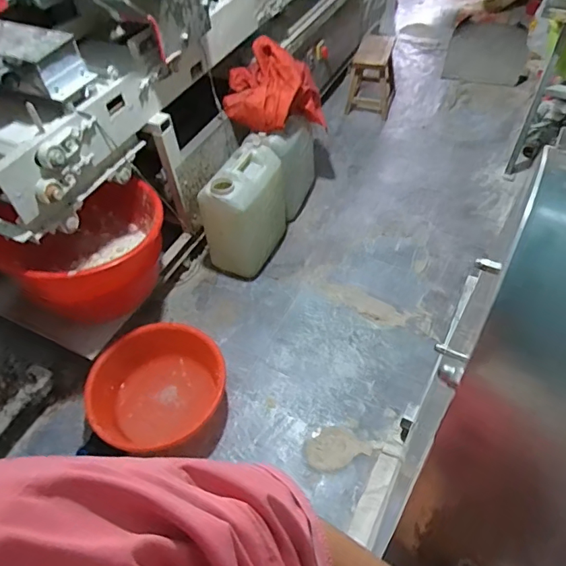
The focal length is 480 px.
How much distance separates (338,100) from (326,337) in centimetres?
131.8

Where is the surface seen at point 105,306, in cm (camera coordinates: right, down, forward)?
(-55.3, 7.5, 149.4)

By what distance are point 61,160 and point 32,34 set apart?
33.5 cm

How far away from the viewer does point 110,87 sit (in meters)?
1.310

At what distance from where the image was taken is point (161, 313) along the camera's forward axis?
5.624 ft

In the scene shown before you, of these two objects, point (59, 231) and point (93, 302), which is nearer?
point (59, 231)

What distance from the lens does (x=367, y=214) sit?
6.359ft

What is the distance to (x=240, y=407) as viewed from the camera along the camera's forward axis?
1482 millimetres

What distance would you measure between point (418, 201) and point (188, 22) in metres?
1.094

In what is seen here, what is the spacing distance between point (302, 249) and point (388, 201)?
0.444 m

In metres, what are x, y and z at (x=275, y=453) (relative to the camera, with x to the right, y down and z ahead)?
(-0.023, 0.499, 1.406)

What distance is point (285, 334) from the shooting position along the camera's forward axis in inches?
65.38

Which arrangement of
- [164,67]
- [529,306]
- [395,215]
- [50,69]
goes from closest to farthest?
[529,306]
[50,69]
[164,67]
[395,215]

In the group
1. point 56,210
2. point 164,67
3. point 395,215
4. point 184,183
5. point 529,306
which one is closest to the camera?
point 529,306

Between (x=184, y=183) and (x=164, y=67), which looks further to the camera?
(x=184, y=183)

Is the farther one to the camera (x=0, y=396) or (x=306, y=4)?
(x=306, y=4)

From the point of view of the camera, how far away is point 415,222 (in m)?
1.911

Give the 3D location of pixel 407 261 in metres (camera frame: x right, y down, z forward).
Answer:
(0.473, -0.080, 1.812)

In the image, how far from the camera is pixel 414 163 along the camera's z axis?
2181 mm

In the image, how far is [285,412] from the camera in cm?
147.4

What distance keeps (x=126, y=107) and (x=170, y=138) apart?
18.3 centimetres

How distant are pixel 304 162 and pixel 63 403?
47.78 inches

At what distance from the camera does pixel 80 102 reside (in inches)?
48.69
